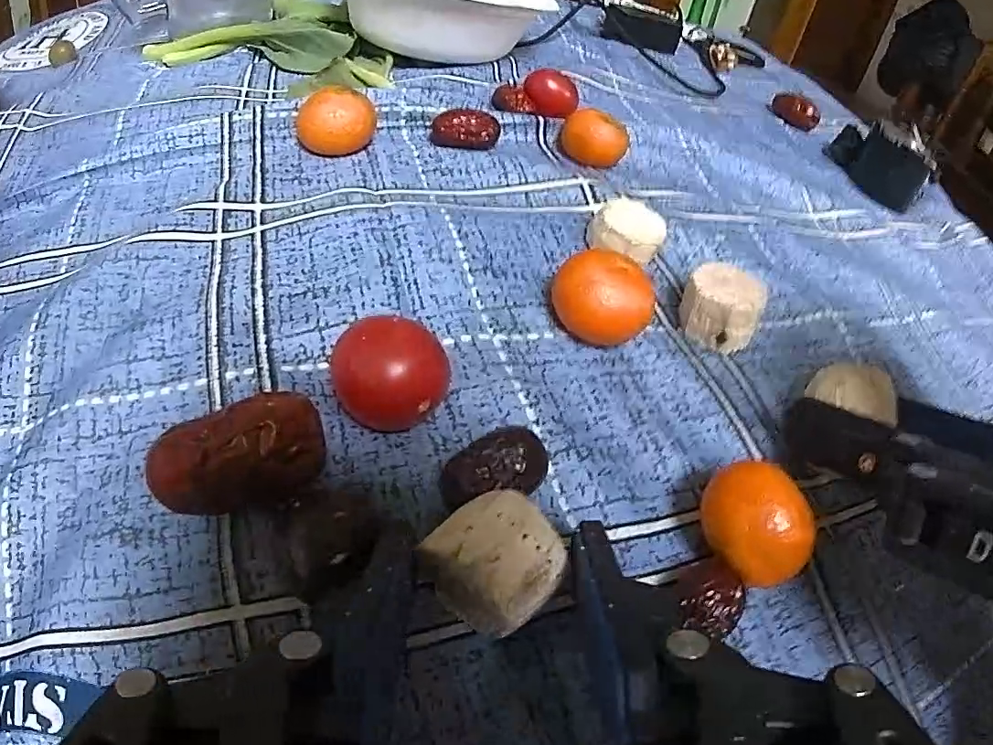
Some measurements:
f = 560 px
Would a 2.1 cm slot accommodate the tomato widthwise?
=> no
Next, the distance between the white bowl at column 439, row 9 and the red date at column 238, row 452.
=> approx. 27.1 cm
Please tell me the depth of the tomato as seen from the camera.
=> approx. 13.8 cm
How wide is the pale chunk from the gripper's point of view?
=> approx. 2.8 cm
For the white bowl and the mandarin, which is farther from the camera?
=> the white bowl
